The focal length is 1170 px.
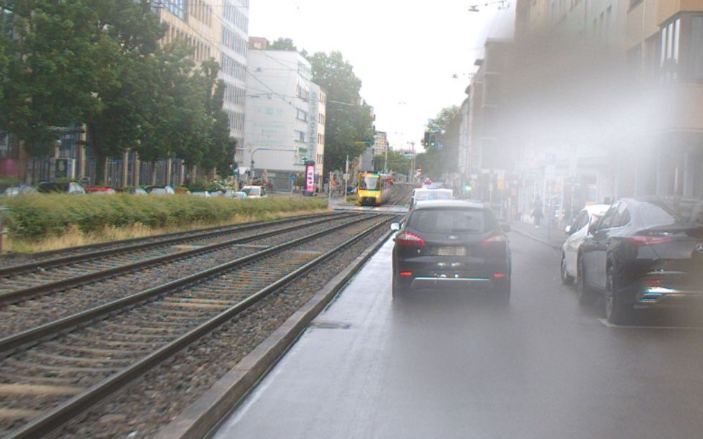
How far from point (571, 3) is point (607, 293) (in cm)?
4102

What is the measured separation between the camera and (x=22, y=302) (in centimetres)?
1589

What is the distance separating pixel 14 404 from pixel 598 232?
33.8 ft

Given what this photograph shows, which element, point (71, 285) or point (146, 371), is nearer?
point (146, 371)

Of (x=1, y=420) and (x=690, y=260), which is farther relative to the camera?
(x=690, y=260)

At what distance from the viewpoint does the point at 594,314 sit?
15818 mm

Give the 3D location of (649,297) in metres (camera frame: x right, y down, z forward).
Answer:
(3.61, 0.91, 13.97)

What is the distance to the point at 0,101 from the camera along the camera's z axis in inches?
1631

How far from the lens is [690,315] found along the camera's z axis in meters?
14.0

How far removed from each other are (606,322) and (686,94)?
42.7 ft

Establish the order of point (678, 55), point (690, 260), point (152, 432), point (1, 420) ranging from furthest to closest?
1. point (678, 55)
2. point (690, 260)
3. point (1, 420)
4. point (152, 432)

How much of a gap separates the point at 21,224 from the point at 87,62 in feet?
80.1

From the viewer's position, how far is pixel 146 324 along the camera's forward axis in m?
14.3

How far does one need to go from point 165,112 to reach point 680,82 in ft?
159

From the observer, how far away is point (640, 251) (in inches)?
556

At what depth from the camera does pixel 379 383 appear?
9700mm

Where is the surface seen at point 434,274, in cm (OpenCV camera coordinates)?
(117, 74, 1647)

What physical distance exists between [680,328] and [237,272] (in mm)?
10971

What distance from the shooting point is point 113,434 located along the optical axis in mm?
7428

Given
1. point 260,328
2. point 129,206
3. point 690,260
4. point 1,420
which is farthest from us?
point 129,206

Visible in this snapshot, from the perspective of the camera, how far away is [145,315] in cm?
1483

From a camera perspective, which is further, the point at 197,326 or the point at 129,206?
the point at 129,206

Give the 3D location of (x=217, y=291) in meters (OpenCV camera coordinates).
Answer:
(-2.13, 1.09, 18.93)
